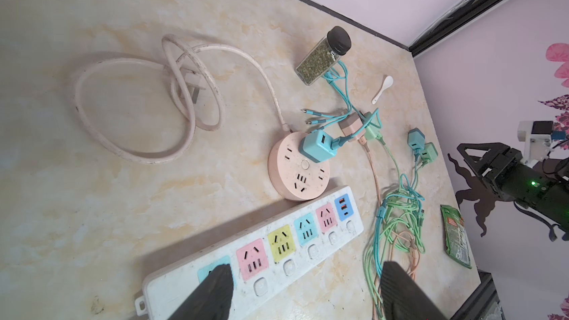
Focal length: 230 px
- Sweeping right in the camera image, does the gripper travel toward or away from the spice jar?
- toward
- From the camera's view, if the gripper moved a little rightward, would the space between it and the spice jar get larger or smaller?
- smaller
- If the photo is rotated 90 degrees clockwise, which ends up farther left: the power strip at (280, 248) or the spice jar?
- the power strip
